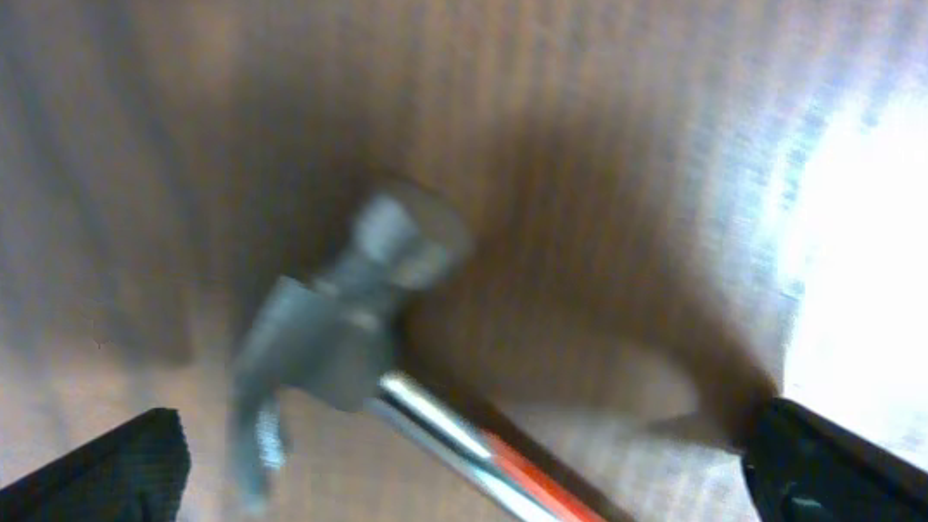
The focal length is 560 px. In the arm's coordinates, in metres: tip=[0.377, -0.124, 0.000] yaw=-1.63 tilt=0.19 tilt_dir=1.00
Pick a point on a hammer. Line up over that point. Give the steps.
Hammer: pixel (320, 341)
Where the gripper would land: (449, 420)
Error right in the image ≈ -0.021 m
Error up in the image ≈ 0.017 m
Image right, in the arm's axes = (cos(yaw), sin(yaw)) = (cos(-1.63), sin(-1.63)) = (-0.059, -0.998)
Image up, in the arm's axes = (-sin(yaw), cos(yaw)) = (0.998, -0.059)
Move = error right × image right + error up × image up = -0.021 × (-0.059, -0.998) + 0.017 × (0.998, -0.059) = (0.018, 0.020) m
Target = tip + move = (0.377, -0.124) + (0.018, 0.020) = (0.395, -0.104) m
Distance to move = √(0.018² + 0.020²) = 0.027 m
Lined up already (within 0.02 m)? 0.027 ≥ 0.02, so no
